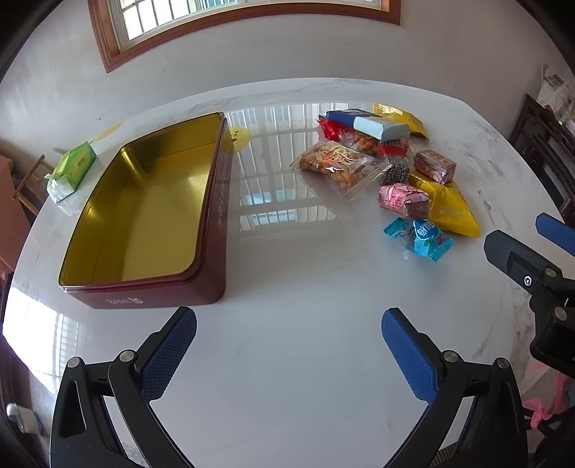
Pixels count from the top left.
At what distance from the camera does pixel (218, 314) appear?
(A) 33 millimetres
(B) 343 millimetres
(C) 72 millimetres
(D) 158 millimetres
D
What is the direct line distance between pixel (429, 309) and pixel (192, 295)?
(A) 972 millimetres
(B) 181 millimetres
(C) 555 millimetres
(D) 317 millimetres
B
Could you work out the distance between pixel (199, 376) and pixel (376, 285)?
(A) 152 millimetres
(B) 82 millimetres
A
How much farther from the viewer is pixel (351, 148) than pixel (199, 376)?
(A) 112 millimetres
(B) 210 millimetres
A
